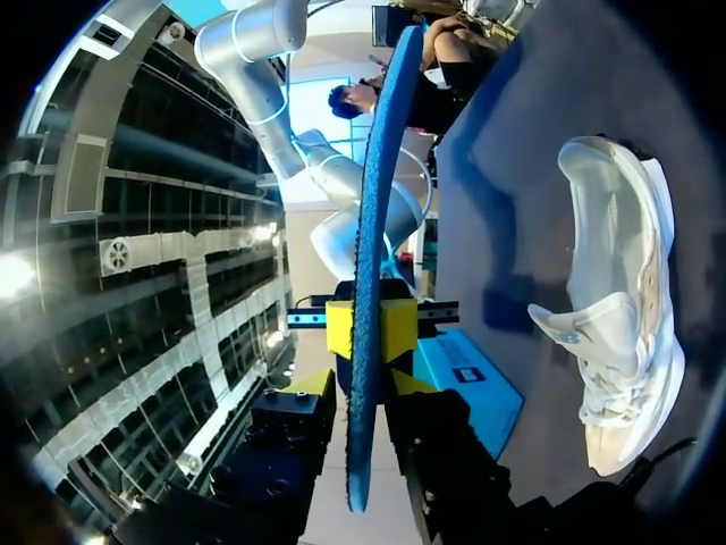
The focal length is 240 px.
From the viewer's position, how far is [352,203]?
37.3 cm

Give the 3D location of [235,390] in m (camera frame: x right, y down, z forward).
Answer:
(-3.278, 2.920, 5.160)

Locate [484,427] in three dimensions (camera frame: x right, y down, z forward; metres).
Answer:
(0.201, 0.242, 0.296)

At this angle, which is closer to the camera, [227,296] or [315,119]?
[315,119]

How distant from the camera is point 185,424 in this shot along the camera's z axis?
3.167m

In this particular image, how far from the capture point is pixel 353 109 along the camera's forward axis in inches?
45.50

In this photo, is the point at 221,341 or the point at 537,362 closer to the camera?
the point at 537,362

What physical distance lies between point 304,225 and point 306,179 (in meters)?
0.553

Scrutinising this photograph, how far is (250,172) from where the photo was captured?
5812 mm

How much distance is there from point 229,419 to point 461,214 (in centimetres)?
654.8

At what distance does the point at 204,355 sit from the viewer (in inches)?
169.72

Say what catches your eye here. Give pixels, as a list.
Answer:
- insole (369,227)

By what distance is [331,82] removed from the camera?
1.237 meters

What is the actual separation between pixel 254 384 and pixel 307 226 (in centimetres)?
580.9

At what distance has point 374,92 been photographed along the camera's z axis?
3.444ft

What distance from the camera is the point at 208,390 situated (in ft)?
13.748

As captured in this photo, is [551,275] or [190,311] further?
[190,311]

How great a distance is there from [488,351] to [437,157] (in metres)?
0.762
